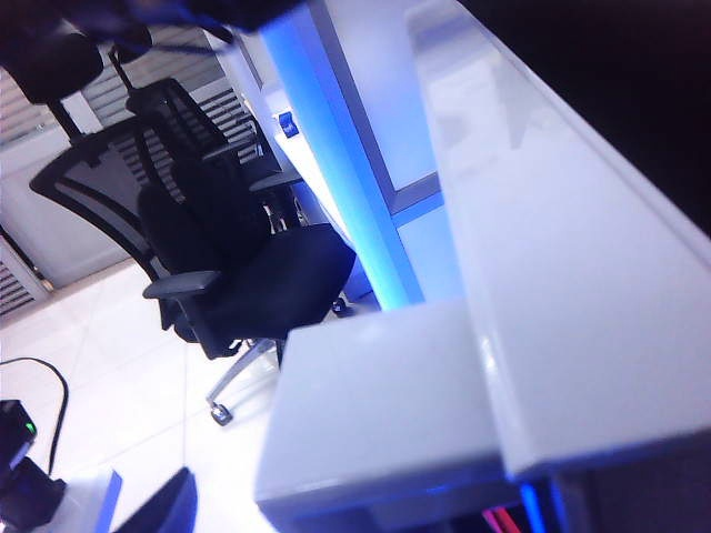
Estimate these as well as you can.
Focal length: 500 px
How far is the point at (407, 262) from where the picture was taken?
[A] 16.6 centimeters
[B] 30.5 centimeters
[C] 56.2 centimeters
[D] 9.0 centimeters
[C]
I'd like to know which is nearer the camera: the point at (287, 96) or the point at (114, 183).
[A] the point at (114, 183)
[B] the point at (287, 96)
[B]
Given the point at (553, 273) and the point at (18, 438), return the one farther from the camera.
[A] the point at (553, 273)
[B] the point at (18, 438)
[B]
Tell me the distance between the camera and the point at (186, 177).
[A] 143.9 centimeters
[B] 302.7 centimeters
[A]
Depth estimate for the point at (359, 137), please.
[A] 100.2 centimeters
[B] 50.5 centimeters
[B]
